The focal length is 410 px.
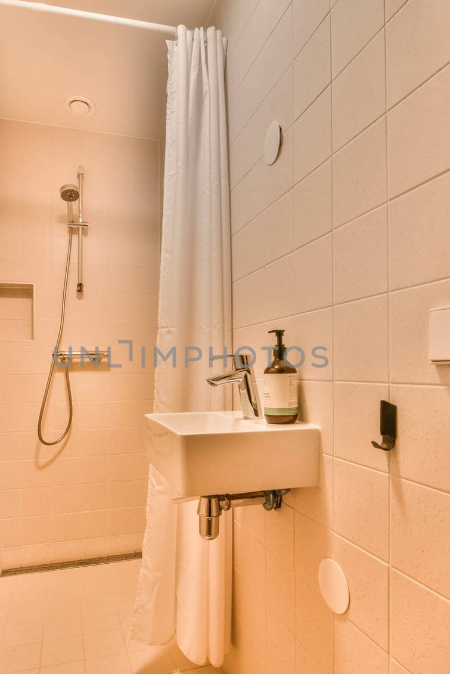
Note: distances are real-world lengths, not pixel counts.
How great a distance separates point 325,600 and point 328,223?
793 mm

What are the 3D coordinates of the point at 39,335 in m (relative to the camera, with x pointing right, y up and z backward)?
(-1.01, 0.01, -2.12)

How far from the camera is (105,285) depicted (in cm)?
227

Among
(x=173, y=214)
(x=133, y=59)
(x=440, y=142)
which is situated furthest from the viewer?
(x=133, y=59)

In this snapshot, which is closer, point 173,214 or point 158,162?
point 173,214

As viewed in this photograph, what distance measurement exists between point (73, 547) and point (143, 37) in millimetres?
2463

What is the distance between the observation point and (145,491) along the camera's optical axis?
7.42 feet

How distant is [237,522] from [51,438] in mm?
1272

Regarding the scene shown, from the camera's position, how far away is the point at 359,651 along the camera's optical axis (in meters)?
0.75

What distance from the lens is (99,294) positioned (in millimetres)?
2251

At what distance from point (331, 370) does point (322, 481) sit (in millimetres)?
244

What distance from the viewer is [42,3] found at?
1.52m

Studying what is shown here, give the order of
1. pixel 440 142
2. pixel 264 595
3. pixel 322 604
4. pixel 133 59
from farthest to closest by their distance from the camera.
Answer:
pixel 133 59 → pixel 264 595 → pixel 322 604 → pixel 440 142

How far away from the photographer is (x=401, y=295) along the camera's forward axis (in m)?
0.70

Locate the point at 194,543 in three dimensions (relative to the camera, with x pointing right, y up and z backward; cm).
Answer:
(-10, -68, -129)

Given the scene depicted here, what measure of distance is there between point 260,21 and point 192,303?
848mm

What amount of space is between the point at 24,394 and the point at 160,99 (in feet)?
5.52

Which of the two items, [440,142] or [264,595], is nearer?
[440,142]

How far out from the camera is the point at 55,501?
2.10 m

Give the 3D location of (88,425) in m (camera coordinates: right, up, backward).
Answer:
(-0.77, -0.50, -2.19)

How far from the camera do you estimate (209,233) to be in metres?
1.40

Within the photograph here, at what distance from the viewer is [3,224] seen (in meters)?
2.10

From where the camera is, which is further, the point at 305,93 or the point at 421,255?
the point at 305,93
